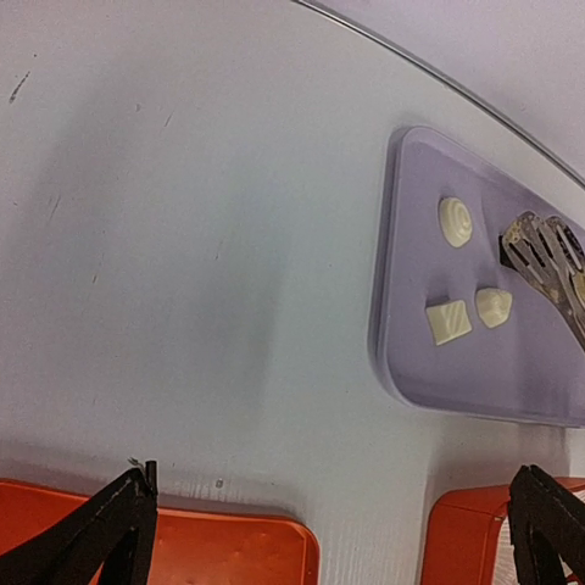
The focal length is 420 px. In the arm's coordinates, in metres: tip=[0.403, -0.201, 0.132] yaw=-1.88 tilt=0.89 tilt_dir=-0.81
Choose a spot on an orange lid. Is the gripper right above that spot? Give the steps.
Orange lid: pixel (202, 547)
Going straight down, the gripper lands at: (209, 452)
Gap right in the image ≈ -0.004 m
Gap up in the image ≈ -0.052 m
Image right, in the arm's axes = (cos(yaw), sin(yaw)) = (cos(-1.88), sin(-1.88)) = (-0.304, -0.953)
Image up, in the arm's axes = (-sin(yaw), cos(yaw)) = (0.953, -0.304)
Move = gap right × image right + gap up × image up = -0.004 × (-0.304, -0.953) + (-0.052) × (0.953, -0.304) = (-0.048, 0.020) m
New position = tip + move = (0.403, -0.201) + (-0.048, 0.020) = (0.355, -0.181) m
Distance to move = √((-0.048)² + 0.020²) = 0.052 m
Lined up (within 0.02 m)? 0.052 ≥ 0.02, so no
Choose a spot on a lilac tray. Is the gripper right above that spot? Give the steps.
Lilac tray: pixel (524, 371)
Going straight down, the gripper lands at: (209, 452)
Gap right in the image ≈ 0.250 m
Gap up in the image ≈ 0.051 m
Image right, in the arm's axes = (cos(yaw), sin(yaw)) = (cos(-1.88), sin(-1.88)) = (-0.304, -0.953)
Image up, in the arm's axes = (-sin(yaw), cos(yaw)) = (0.953, -0.304)
Move = gap right × image right + gap up × image up = 0.250 × (-0.304, -0.953) + 0.051 × (0.953, -0.304) = (-0.027, -0.254) m
New position = tip + move = (0.403, -0.201) + (-0.027, -0.254) = (0.376, -0.455) m
Distance to move = √((-0.027)² + (-0.254)²) = 0.255 m
Lined up (within 0.02 m)? 0.255 ≥ 0.02, so no
